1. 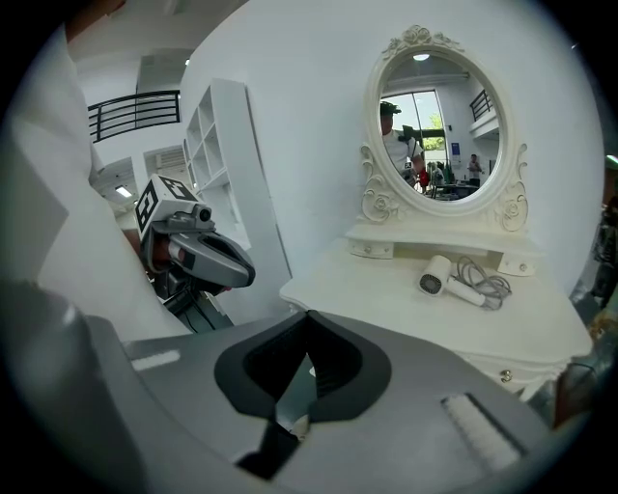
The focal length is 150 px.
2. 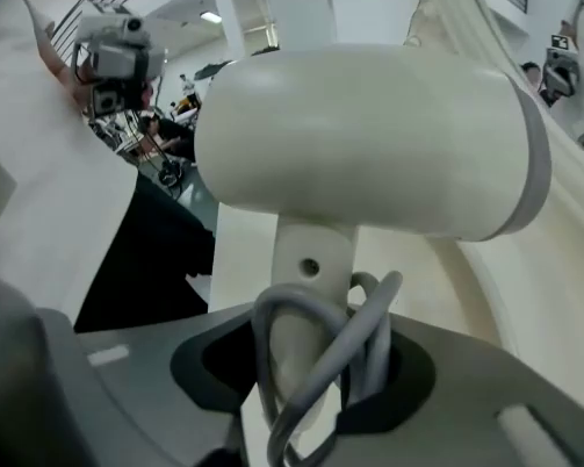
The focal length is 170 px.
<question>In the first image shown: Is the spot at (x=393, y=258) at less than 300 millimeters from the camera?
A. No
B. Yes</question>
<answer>A. No</answer>
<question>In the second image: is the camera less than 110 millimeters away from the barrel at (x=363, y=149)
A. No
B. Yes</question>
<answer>B. Yes</answer>
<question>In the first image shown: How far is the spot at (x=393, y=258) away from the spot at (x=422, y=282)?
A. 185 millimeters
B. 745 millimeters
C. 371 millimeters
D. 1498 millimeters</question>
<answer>A. 185 millimeters</answer>
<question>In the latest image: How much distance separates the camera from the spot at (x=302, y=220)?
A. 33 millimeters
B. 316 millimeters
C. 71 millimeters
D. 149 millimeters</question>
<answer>C. 71 millimeters</answer>
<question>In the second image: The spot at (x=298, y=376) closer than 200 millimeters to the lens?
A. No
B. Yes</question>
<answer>B. Yes</answer>
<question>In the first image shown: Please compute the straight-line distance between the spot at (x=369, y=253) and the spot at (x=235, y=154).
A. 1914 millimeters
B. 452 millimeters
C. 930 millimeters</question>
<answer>C. 930 millimeters</answer>
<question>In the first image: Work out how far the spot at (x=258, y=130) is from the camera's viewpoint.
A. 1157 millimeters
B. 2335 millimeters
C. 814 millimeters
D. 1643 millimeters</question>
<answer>C. 814 millimeters</answer>
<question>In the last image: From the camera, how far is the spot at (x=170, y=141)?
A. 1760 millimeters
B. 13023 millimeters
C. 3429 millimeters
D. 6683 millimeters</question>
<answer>A. 1760 millimeters</answer>
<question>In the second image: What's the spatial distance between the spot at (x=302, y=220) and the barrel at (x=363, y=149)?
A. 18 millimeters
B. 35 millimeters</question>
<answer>B. 35 millimeters</answer>
